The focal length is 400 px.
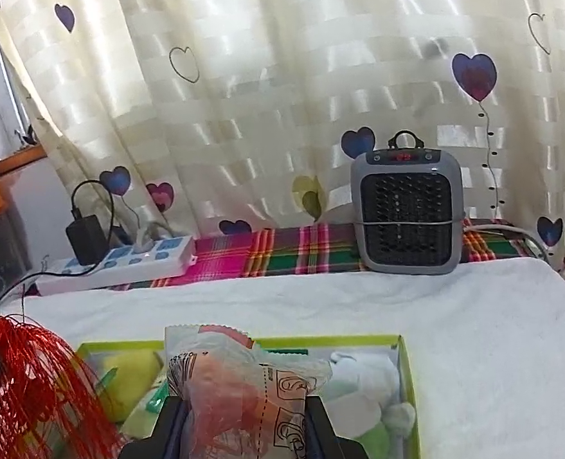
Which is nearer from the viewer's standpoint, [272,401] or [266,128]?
[272,401]

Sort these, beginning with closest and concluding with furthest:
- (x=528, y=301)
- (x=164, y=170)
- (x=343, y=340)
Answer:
(x=343, y=340) < (x=528, y=301) < (x=164, y=170)

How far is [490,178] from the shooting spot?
510mm

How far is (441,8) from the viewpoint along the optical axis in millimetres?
417

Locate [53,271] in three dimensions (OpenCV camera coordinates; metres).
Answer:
(-0.360, 0.054, 0.546)

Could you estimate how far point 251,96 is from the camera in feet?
1.65

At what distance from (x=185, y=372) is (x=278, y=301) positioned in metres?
0.29

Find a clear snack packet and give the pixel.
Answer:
(241, 430)

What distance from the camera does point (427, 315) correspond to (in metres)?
0.34

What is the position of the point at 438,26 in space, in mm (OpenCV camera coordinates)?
(200, -265, 429)

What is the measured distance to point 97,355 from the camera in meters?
0.31

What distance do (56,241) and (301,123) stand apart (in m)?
0.47

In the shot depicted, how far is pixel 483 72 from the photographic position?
44.0cm

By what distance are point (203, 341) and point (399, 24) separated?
463 mm

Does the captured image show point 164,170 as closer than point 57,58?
No

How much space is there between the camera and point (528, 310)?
0.31m

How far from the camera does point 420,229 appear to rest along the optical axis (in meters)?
0.39

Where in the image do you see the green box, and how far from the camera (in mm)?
(409, 391), 226 mm
